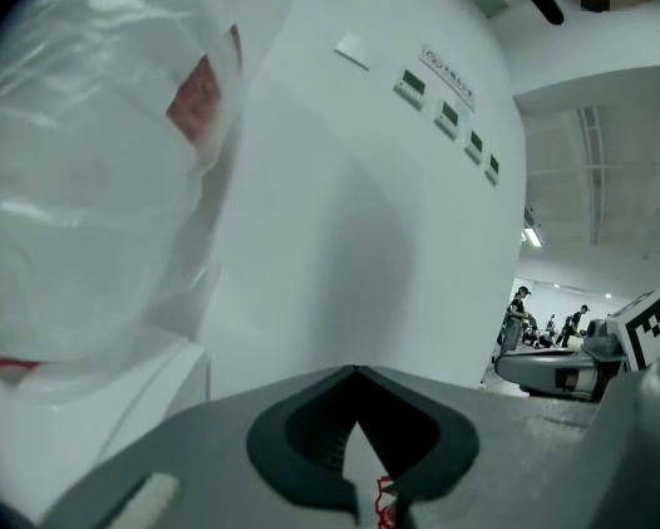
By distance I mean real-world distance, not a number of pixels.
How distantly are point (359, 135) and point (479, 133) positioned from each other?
46.2 cm

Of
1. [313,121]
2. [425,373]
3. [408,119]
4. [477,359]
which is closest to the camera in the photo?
[313,121]

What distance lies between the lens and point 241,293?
0.268m

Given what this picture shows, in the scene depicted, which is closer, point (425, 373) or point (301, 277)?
point (301, 277)

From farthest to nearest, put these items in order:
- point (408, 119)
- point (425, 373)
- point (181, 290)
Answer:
point (425, 373)
point (408, 119)
point (181, 290)

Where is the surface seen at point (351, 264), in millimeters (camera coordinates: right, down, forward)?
(38, 0, 325)

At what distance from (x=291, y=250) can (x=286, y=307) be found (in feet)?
0.291

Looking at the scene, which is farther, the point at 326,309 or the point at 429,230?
the point at 429,230

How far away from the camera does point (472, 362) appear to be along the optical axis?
505 mm

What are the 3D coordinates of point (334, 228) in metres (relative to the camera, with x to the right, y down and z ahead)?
(0.007, -0.060, 0.308)

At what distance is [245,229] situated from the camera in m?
0.261

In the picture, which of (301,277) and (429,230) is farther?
(429,230)

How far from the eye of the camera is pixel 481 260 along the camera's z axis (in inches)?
18.05

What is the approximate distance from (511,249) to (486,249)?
0.217 meters

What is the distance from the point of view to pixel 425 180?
0.364 meters

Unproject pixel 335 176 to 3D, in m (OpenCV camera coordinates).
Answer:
(0.007, -0.145, 0.298)

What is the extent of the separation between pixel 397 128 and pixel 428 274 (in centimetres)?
32.3

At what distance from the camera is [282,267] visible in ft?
0.938

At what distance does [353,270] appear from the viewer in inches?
12.89

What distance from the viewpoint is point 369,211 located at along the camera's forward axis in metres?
0.326

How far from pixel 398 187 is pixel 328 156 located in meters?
0.149

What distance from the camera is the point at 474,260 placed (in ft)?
1.470

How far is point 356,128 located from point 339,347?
0.402m
